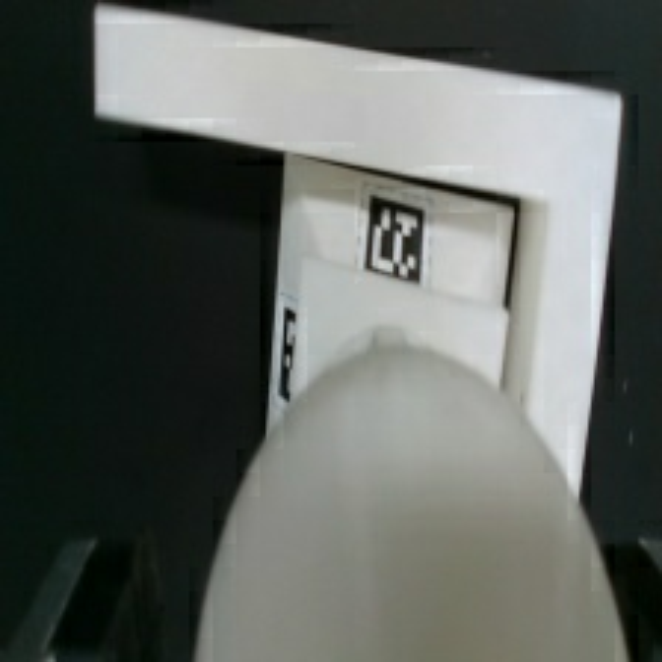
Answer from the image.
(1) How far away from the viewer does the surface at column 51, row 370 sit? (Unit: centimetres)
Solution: The surface at column 51, row 370 sits about 19.9 centimetres away.
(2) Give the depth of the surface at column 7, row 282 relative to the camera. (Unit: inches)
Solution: It's 7.7 inches away.
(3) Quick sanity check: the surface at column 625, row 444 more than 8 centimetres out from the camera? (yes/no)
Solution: yes
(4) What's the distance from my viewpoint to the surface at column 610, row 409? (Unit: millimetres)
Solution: It's roughly 185 millimetres from the lens.
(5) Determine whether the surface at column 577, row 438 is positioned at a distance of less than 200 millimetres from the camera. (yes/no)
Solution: yes
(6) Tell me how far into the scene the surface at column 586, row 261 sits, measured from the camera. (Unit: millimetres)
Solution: That's 150 millimetres.
